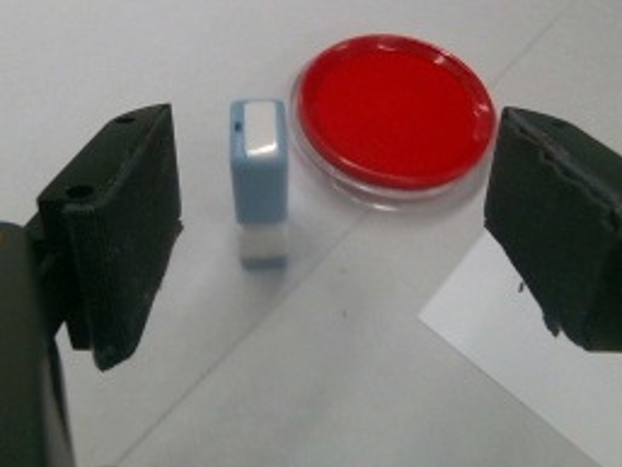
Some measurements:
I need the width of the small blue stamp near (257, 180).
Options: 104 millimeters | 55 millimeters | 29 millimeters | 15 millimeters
15 millimeters
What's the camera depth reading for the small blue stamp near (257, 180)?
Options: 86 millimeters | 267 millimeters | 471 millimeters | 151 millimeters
151 millimeters
